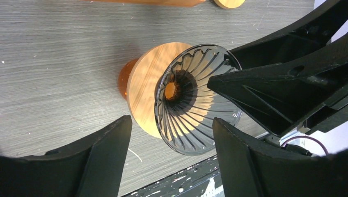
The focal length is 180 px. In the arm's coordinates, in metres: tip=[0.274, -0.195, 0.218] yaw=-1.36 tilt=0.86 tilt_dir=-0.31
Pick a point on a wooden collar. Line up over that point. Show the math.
Wooden collar: at (145, 87)
Spot straight below the gripper: (144, 108)
Gap right in the picture ~ 0.001 m
Gap up in the picture ~ 0.023 m
Picture right, in the arm's axes = (cos(yaw), sin(yaw)) = (cos(-1.36), sin(-1.36)) = (0.209, -0.978)
Picture up, in the arm's axes = (-sin(yaw), cos(yaw)) = (0.978, 0.209)
Move = gap right * picture right + gap up * picture up = 0.001 * (0.209, -0.978) + 0.023 * (0.978, 0.209) = (0.023, 0.004) m
Goal = tip + move = (0.274, -0.195) + (0.023, 0.004) = (0.297, -0.191) m
Length of the move = sqrt(0.023**2 + 0.004**2) = 0.023 m
Lined up before the move (within 0.02 m)? 0.023 >= 0.02, so no
